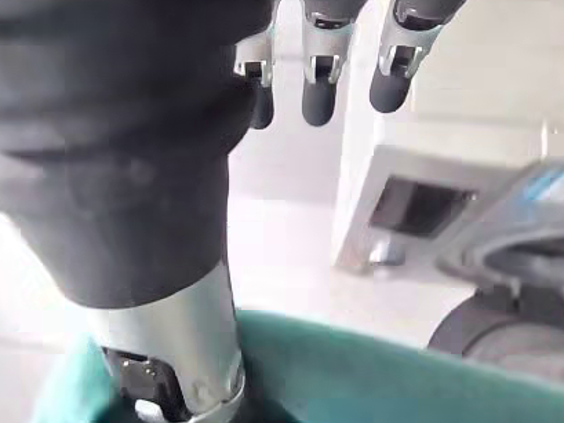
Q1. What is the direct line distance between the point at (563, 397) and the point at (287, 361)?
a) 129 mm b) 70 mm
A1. b) 70 mm

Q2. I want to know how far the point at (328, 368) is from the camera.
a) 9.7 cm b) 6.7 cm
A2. a) 9.7 cm

